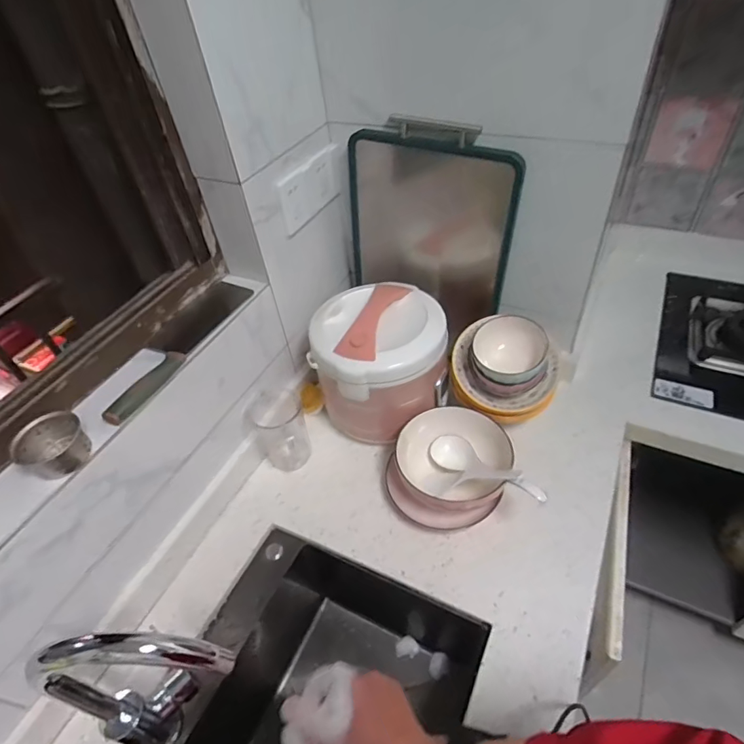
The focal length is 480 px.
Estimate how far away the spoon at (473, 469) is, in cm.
74.1
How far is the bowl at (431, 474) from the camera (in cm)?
77.5
